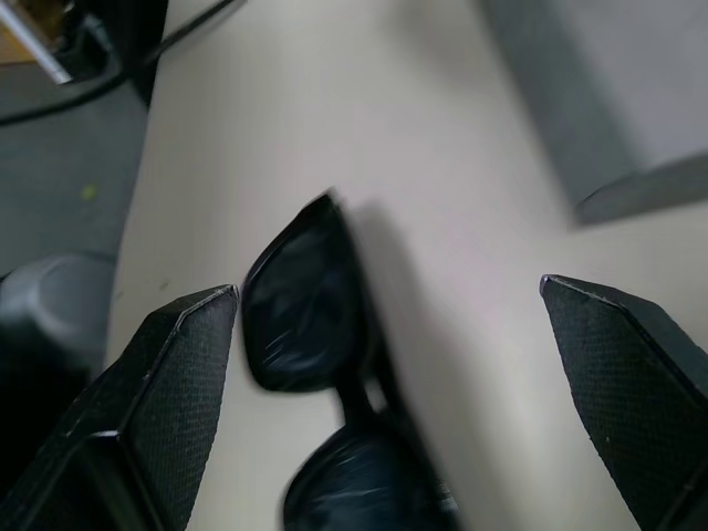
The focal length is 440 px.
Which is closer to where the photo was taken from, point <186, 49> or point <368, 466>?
point <368, 466>

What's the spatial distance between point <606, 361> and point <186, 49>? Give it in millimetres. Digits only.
266

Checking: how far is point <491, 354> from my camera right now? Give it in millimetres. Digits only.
140

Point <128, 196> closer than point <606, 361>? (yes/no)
No.

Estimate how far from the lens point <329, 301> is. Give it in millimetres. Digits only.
139

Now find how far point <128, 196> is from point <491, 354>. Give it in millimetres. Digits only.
177

